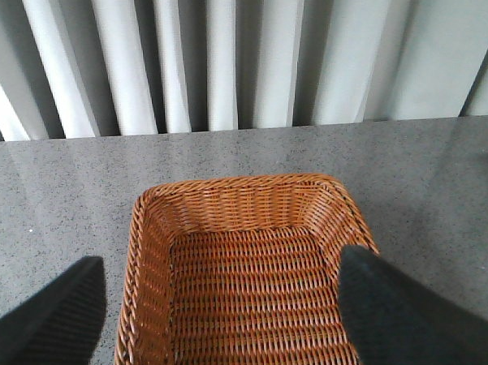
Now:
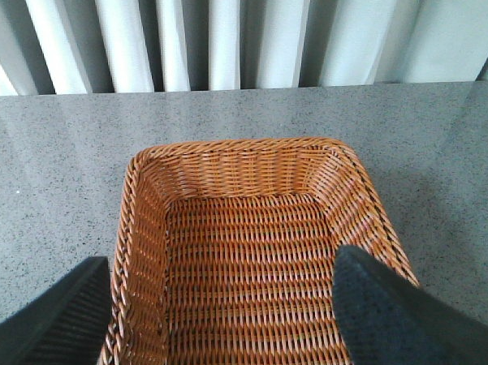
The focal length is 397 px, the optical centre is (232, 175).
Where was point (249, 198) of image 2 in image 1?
[248, 231]
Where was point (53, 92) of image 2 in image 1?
[63, 137]
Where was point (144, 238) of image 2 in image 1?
[150, 271]
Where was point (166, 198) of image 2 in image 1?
[170, 233]
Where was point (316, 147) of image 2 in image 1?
[309, 182]
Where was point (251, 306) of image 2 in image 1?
[252, 334]
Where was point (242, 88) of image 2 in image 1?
[239, 128]
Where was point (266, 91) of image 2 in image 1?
[262, 130]
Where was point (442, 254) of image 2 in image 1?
[432, 281]
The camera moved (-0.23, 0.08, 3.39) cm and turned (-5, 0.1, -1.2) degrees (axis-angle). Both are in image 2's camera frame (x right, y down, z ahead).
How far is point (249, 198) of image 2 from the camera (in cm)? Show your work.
In image 1: (248, 231)
Lens distortion: small
With the camera's turn undone = (248, 231) rotated by (5, -0.1, 1.2) degrees = (246, 196)
Disparity in x = 246 - 249 = -3 px, too small to triangulate
Depth by eye ~ 45.6 cm
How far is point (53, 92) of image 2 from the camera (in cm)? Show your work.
In image 1: (63, 137)
Lens distortion: small
With the camera's turn undone = (63, 137) rotated by (5, -0.1, 1.2) degrees = (61, 98)
Disparity in x = 61 - 53 = 8 px, too small to triangulate
Depth by eye ~ 64.1 cm
